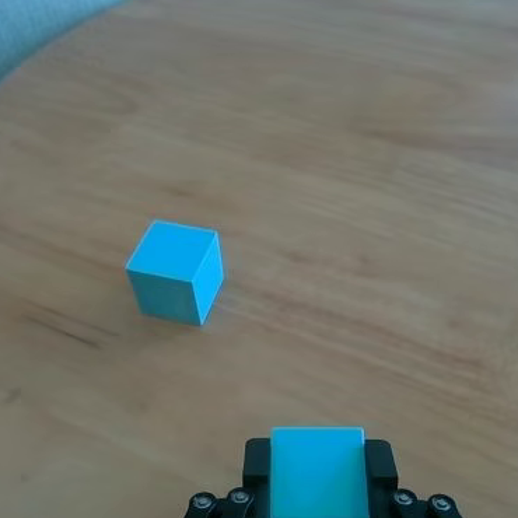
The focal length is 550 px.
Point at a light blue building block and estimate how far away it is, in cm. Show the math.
Position in the image: (175, 275)
Opposite edges: (165, 318), (184, 225)
Span in pixels = √((184 − 165)² + (318 − 225)²) = 95 px
Physical span ≈ 4.2 cm
Distance = focal length × physical span / span in pixels = 550 × 4.2 / 95 = 24.3 cm
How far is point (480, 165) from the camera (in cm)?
30.9
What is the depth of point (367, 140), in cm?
32.6
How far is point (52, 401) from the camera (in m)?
0.222
